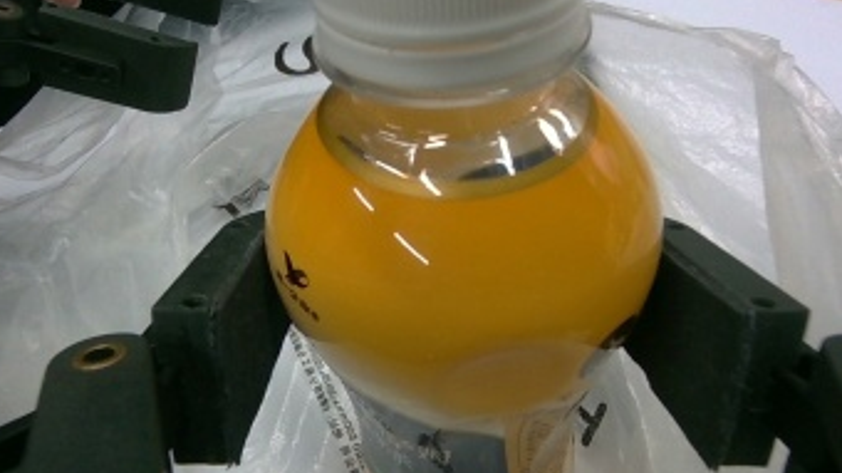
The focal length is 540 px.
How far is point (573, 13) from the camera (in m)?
0.062
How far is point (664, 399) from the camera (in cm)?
8.7
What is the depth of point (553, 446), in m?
0.090
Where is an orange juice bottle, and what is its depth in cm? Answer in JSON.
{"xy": [466, 216], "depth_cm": 6.4}
